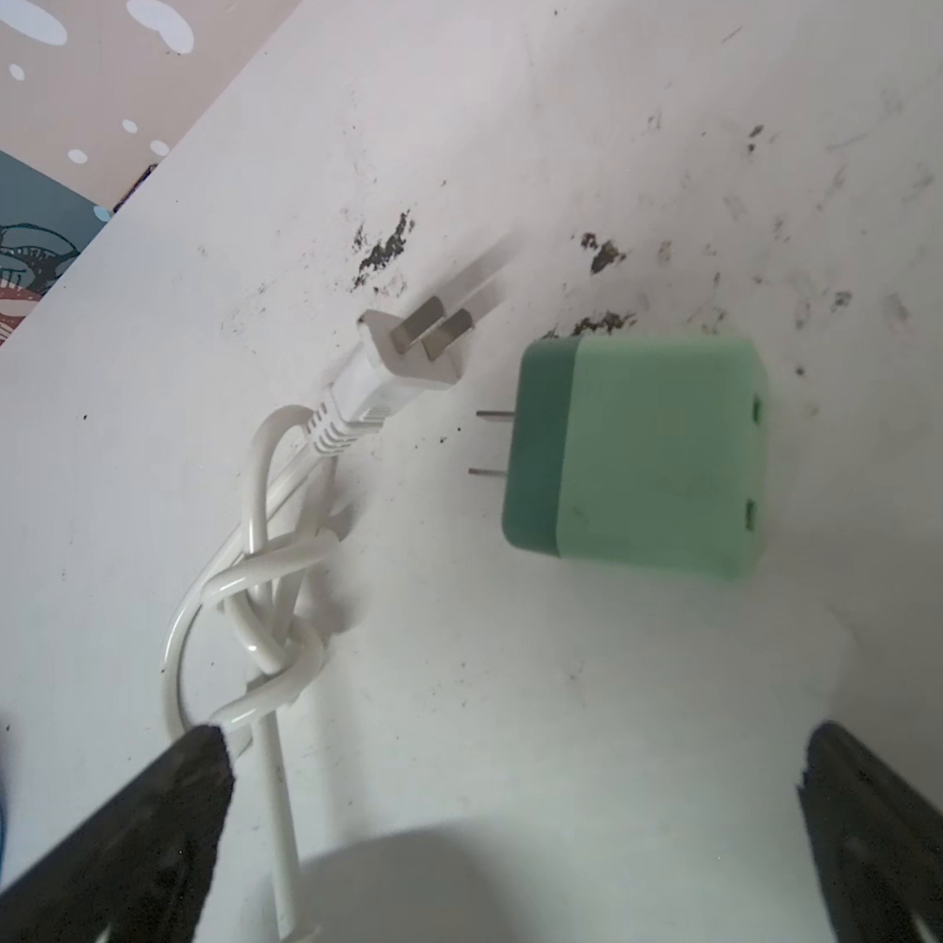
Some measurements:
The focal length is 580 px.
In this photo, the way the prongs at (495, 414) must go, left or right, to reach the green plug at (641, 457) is right.
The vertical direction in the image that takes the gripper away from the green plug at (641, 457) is down.
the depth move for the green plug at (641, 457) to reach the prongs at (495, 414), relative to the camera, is farther
